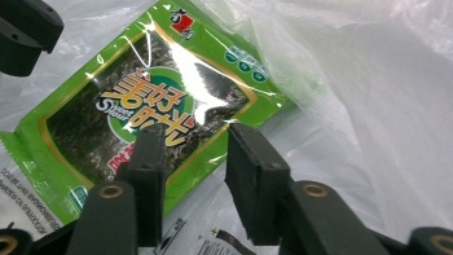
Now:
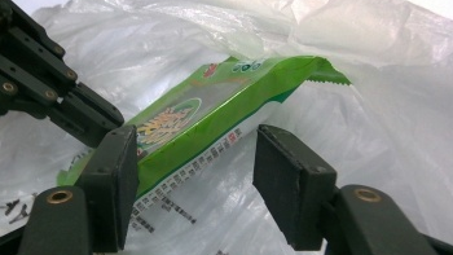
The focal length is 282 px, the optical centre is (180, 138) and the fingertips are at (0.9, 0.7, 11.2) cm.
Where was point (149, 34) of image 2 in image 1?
out of view
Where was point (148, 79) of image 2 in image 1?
[114, 32]
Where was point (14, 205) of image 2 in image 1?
out of view
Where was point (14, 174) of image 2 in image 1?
out of view
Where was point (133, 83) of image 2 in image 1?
[98, 36]
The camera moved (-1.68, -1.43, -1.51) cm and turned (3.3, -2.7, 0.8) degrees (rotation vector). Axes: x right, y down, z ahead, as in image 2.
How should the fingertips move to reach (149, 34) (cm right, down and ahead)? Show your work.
Same point in image 1: out of view, so can't triangulate
Depth ≈ 21.9 cm
Right of the camera = (x − centre x) × depth / focal length = (149 − 180) × 21.9 / 282 = -2.4 cm
Down from the camera = (y − centre y) × depth / focal length = (34 − 138) × 21.9 / 282 = -8.1 cm
From the fingertips = (right, down, depth) − fingertips = (-2.4, -8.1, 21.9) − (0.9, 0.7, 11.2) = (-3.3, -8.8, 10.7) cm
Is that point where the fingertips would close? no
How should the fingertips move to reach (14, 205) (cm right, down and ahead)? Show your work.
Same point in image 1: out of view, so can't triangulate
Depth ≈ 19.9 cm
Right of the camera = (x − centre x) × depth / focal length = (14 − 180) × 19.9 / 282 = -11.7 cm
Down from the camera = (y − centre y) × depth / focal length = (205 − 138) × 19.9 / 282 = 4.7 cm
From the fingertips = (right, down, depth) − fingertips = (-11.7, 4.7, 19.9) − (0.9, 0.7, 11.2) = (-12.6, 4.0, 8.7) cm
Is that point where the fingertips would close? no
